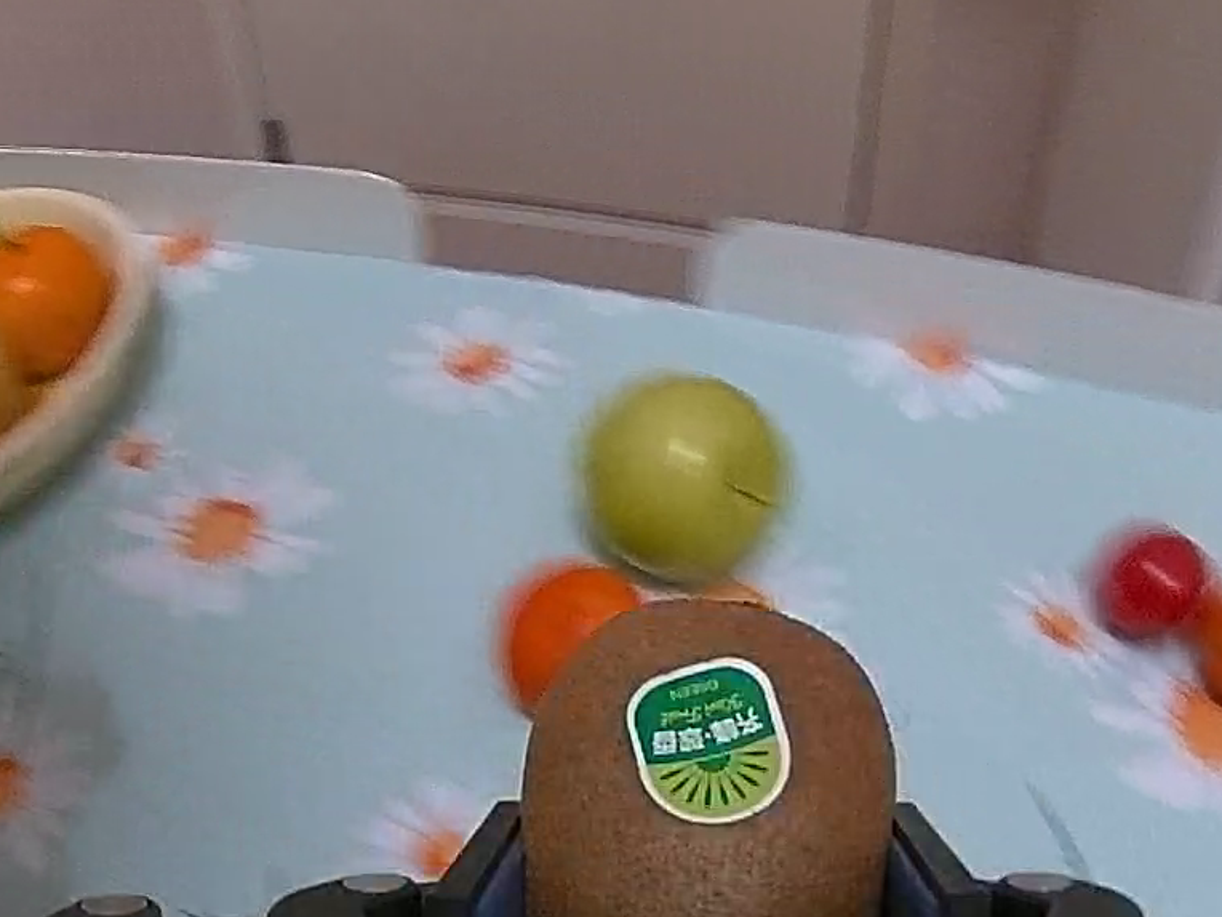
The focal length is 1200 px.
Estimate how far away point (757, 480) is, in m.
0.30
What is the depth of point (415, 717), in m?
0.29
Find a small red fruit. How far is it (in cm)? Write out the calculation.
Pixel: (1152, 581)
Edge pixels: (1153, 527), (1153, 644)
Apparent size = 644 - 527 = 117 px
True size ≈ 3.2 cm
Depth = focal length * true size / apparent size = 1200 * 3.2 / 117 = 32.8 cm
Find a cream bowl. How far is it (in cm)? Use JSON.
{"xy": [103, 378], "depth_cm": 34.1}
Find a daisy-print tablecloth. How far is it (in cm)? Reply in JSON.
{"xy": [298, 682], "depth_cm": 30.1}
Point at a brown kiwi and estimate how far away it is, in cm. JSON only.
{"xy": [709, 860], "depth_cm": 11.9}
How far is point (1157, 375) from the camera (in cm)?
37.5
